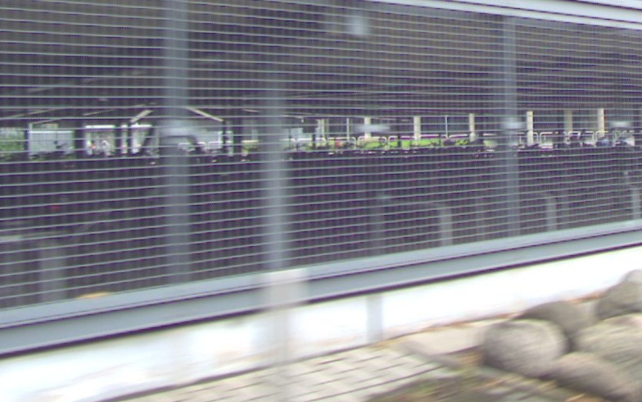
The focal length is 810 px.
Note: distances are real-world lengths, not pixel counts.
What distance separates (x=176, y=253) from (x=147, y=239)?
4.89 feet

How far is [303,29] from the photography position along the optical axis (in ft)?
18.8

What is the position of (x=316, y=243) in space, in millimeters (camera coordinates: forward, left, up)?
(11191, 24, -529)

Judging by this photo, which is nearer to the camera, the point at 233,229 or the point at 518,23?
the point at 518,23

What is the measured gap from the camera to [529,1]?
571 centimetres

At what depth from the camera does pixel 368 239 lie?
1139 cm

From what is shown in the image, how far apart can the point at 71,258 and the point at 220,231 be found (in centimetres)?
372

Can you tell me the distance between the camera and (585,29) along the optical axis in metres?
6.46

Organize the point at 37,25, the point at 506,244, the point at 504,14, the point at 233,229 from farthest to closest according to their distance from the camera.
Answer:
the point at 233,229, the point at 506,244, the point at 37,25, the point at 504,14

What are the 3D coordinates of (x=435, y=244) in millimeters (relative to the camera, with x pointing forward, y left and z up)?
(10623, -1506, -547)

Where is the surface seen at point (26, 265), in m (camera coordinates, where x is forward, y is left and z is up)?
(10.40, 3.41, -0.68)

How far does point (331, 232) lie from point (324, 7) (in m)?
6.24

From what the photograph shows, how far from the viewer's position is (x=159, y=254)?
1081 cm

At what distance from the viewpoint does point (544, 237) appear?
10.9 m

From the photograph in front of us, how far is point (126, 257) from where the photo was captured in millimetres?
10690

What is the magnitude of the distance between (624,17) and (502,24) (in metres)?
1.07

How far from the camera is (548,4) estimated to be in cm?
586

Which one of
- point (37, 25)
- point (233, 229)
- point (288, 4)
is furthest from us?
point (233, 229)

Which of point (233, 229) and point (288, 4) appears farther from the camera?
point (233, 229)

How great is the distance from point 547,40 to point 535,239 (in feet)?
12.2

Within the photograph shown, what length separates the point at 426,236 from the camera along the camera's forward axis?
11266 mm

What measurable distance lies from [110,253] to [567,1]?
7108 mm
